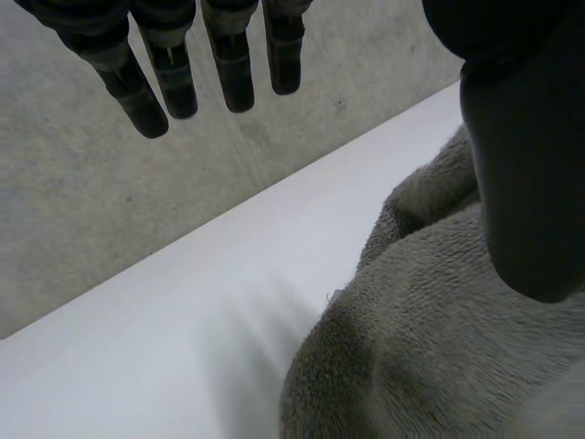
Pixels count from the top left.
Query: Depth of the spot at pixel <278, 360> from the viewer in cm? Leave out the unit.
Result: 29.5
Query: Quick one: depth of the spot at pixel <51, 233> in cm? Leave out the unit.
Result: 54.5
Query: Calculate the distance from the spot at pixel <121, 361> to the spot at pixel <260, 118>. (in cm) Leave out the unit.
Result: 43.9
